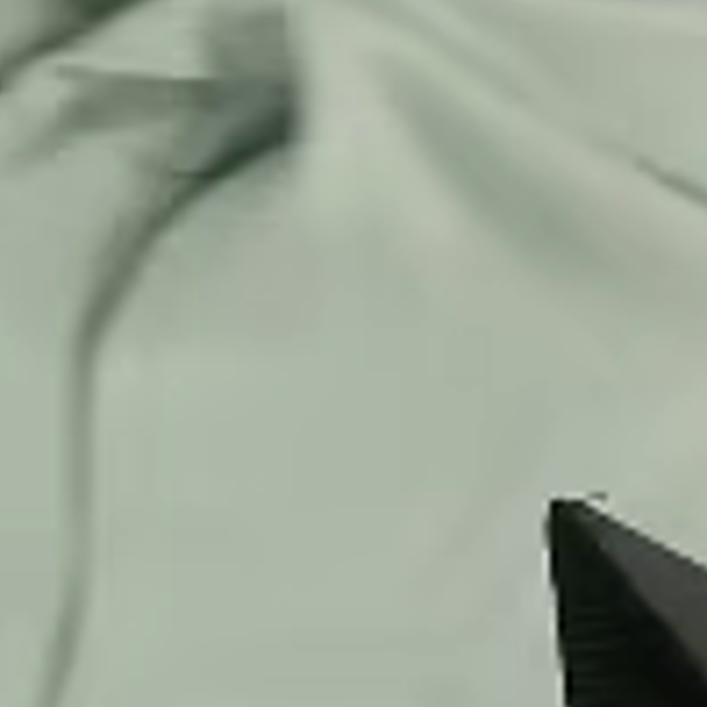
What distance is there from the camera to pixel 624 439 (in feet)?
1.269

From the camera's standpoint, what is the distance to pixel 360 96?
0.314 metres

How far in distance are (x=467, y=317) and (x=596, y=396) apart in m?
0.044

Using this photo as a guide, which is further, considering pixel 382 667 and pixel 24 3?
pixel 382 667

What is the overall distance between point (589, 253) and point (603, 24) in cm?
4.8

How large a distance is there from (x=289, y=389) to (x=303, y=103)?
0.057m

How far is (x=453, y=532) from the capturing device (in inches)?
14.52

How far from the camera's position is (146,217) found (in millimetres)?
300

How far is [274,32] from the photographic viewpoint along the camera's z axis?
0.300 meters

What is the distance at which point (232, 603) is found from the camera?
0.343m

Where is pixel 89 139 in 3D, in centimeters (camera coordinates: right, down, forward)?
(-4.5, -3.6, 28.8)

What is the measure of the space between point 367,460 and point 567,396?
5.0 centimetres

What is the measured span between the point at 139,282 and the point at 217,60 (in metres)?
0.042

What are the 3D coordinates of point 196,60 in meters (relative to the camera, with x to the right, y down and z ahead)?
(-0.027, -0.050, 0.293)

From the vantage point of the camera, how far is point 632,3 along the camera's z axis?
0.341m

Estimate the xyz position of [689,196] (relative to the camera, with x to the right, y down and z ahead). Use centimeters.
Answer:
(7.1, -3.4, 37.0)

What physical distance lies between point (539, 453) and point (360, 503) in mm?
45

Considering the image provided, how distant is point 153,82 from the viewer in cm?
29.0

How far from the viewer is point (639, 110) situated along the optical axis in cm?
35.3
